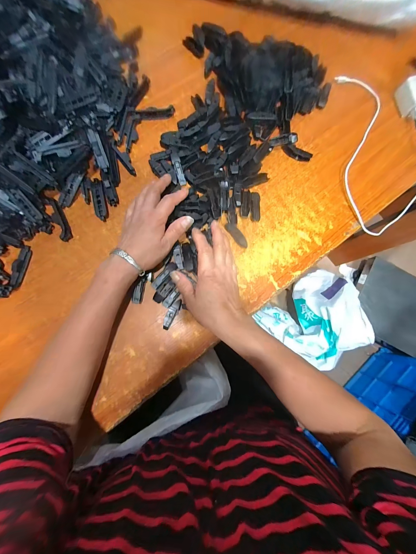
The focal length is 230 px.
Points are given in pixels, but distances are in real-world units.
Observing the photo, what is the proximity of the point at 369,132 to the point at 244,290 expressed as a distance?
1.311 ft

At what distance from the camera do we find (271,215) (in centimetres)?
41.1

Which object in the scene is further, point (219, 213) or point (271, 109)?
point (271, 109)

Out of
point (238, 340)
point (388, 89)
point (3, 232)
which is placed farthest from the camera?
point (388, 89)

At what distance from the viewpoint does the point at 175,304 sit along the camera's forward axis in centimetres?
36.4

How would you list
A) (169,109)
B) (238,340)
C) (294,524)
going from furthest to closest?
(169,109)
(238,340)
(294,524)

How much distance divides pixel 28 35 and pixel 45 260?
320mm

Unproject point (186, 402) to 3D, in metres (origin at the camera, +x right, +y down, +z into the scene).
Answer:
(-0.037, 0.221, 0.401)

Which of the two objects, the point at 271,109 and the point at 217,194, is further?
the point at 271,109

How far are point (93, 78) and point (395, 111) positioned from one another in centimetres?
56.8

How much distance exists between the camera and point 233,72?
423 mm

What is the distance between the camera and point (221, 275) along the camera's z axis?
33.7 cm

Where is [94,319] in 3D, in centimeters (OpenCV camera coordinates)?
(-14.9, 5.6, 29.9)

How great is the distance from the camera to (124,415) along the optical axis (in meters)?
0.345

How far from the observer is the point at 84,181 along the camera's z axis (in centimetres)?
39.0

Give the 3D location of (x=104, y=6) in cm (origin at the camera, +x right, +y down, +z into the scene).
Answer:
(-20.8, -54.3, 46.1)

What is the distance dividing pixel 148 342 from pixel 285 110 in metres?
0.481

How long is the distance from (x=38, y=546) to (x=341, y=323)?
877 millimetres

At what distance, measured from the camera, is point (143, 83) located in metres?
0.434

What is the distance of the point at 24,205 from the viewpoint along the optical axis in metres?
0.353

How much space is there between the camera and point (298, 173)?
0.429m

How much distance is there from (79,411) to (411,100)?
760mm

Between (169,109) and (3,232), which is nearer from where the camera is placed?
(3,232)
